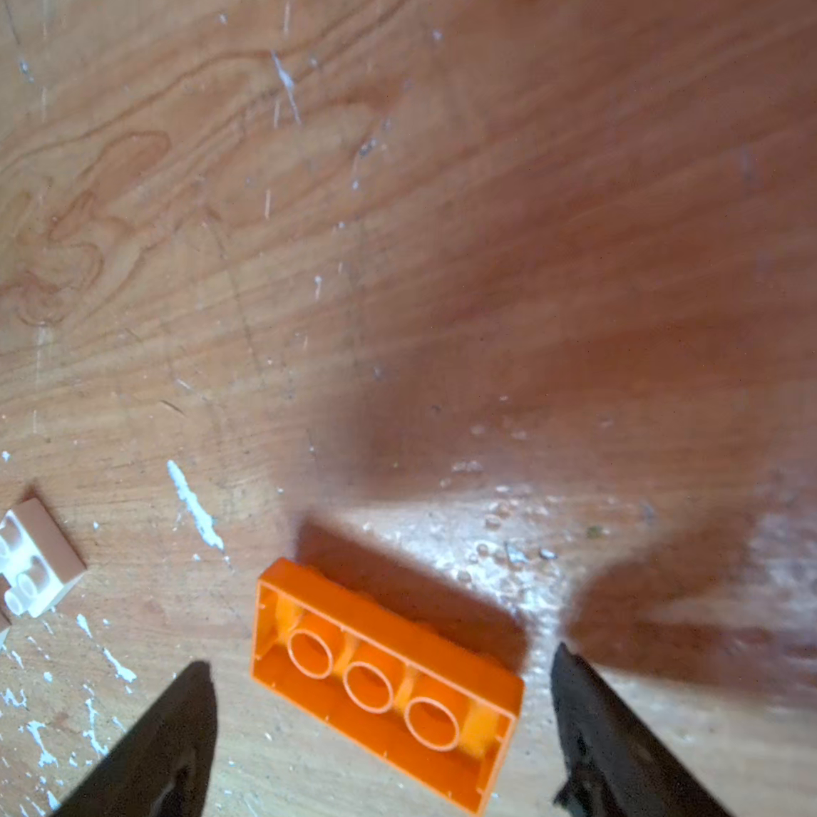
For my lab report, what is the width of the orange lego brick?
Options: 3.3 centimeters | 2.2 centimeters
Answer:
3.3 centimeters
I'd like the real length of the orange lego brick, please.
Options: 6.4 centimeters | 10.6 centimeters
Answer:
6.4 centimeters
Give me the depth of the orange lego brick.
Options: 5.9 centimeters | 11.0 centimeters
Answer:
11.0 centimeters
